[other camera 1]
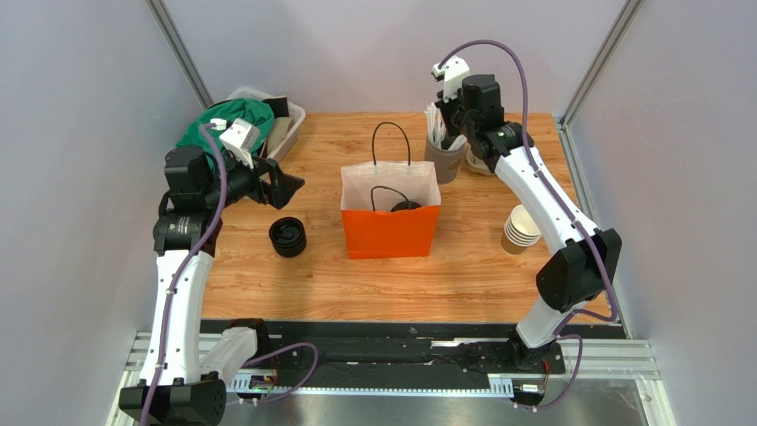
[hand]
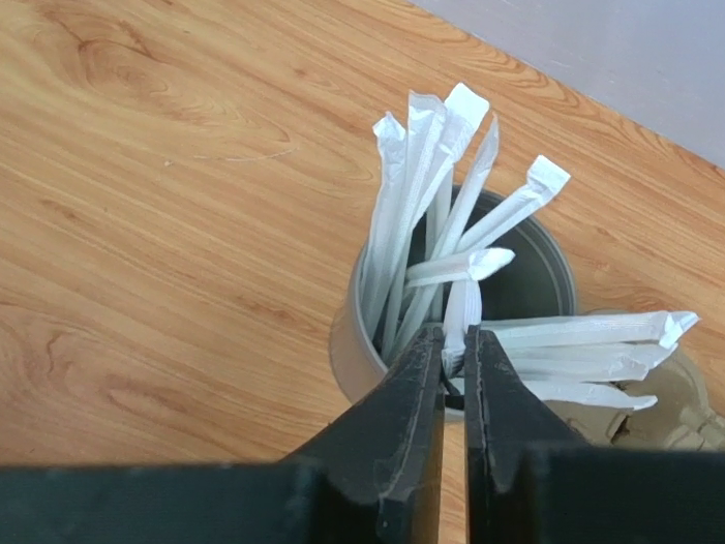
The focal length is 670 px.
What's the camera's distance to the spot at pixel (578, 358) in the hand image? 24.5 cm
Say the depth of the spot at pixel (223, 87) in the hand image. 47.8 cm
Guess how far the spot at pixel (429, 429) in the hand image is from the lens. 9.4 cm
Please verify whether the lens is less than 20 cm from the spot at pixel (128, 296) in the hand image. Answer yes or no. no
